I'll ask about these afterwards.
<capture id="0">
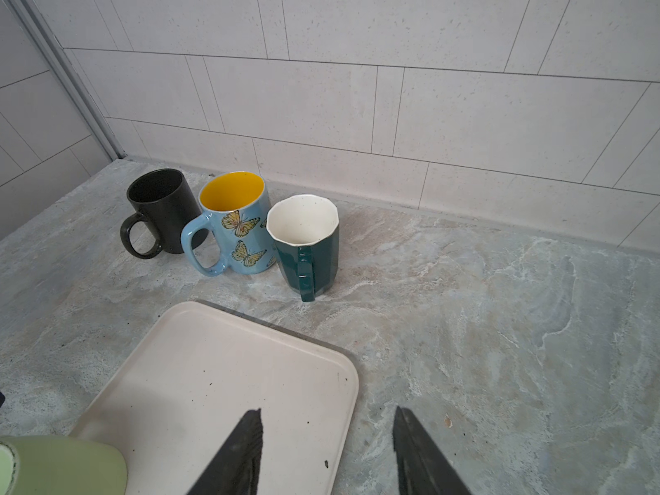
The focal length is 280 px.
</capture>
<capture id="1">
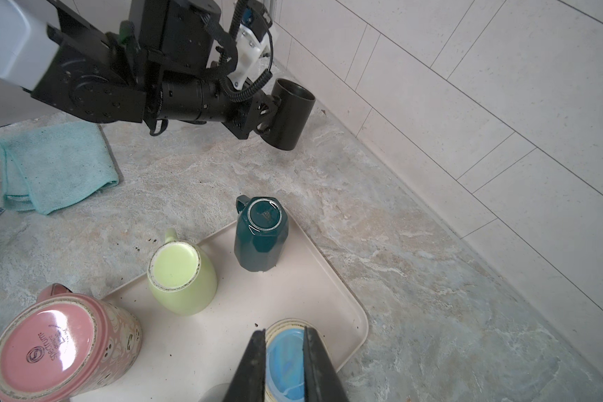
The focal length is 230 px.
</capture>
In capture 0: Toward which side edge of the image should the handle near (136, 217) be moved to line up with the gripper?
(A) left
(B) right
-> B
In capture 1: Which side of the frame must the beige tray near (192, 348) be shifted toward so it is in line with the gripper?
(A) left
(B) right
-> B
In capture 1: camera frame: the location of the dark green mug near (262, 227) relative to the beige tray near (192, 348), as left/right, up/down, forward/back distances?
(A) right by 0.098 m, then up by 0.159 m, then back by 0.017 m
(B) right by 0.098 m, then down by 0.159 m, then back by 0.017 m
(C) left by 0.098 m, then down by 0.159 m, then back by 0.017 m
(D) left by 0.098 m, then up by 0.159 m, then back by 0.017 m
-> A
